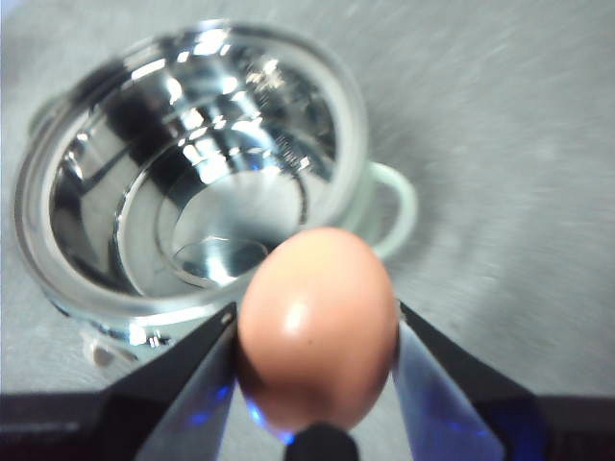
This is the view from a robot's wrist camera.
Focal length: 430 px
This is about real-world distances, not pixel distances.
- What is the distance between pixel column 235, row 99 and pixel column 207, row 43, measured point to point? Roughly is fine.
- About 5 cm
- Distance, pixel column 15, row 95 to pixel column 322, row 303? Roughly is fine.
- About 65 cm
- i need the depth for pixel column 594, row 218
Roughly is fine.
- About 36 cm
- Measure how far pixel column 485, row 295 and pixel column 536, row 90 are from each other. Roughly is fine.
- About 23 cm
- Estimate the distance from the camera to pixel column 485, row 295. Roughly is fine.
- About 34 cm
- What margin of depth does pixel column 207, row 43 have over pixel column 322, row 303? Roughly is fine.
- About 23 cm
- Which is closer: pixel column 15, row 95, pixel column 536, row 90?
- Pixel column 536, row 90
